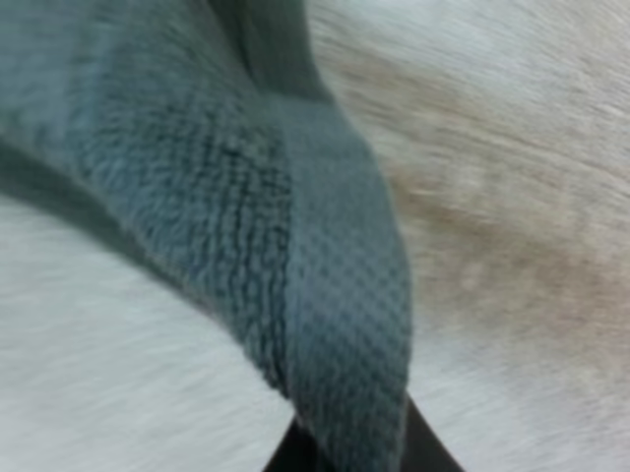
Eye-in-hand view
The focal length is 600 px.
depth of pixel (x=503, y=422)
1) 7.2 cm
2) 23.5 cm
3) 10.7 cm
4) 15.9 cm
2
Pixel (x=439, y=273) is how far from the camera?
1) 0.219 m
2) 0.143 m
1
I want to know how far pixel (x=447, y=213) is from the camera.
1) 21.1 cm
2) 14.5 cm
1
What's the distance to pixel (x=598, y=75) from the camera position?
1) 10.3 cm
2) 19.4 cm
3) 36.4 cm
2
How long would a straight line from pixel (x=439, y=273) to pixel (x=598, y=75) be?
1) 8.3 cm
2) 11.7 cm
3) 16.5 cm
1
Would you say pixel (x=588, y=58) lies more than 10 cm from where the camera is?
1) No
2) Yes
2
